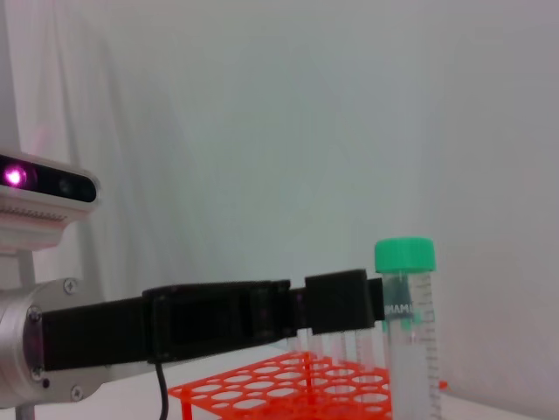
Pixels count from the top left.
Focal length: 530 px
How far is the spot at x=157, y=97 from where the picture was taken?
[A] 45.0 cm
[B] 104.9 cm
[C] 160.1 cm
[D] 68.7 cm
[B] 104.9 cm
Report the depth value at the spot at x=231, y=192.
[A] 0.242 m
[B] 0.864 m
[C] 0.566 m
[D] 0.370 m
[B] 0.864 m
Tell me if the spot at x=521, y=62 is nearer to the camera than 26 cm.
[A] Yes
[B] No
[B] No
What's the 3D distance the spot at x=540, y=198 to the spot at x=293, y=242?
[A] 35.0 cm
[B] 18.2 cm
[A] 35.0 cm
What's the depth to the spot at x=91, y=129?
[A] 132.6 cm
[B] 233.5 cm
[A] 132.6 cm
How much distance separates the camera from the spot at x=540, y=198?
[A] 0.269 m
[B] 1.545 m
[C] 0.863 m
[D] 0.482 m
[D] 0.482 m
